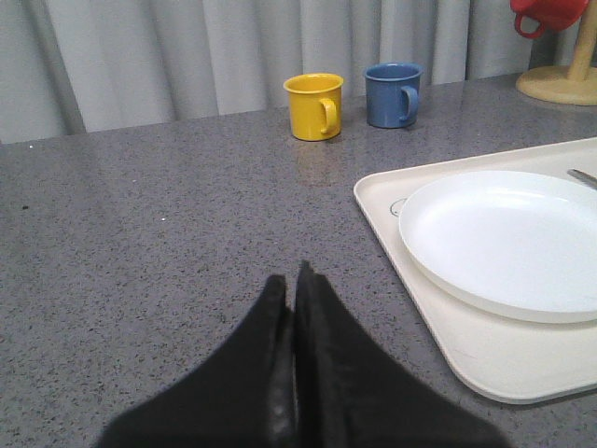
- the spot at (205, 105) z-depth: 28 inches.
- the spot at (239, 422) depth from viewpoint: 2 inches.
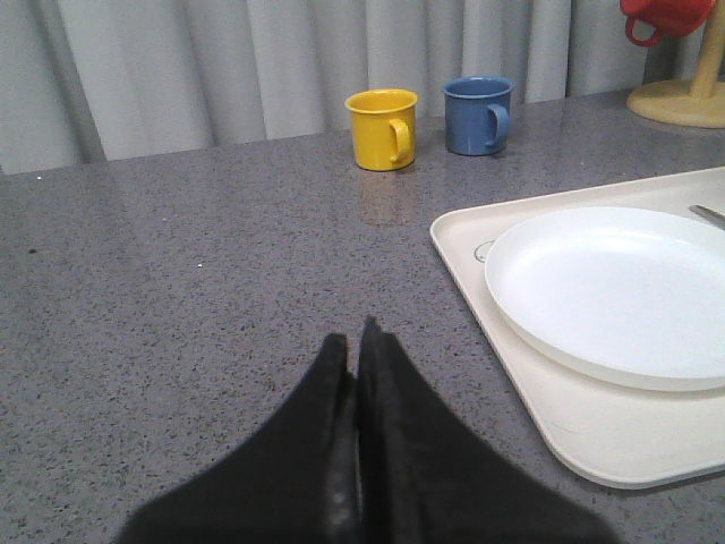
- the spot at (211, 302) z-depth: 16 inches.
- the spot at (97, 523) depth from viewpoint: 11 inches.
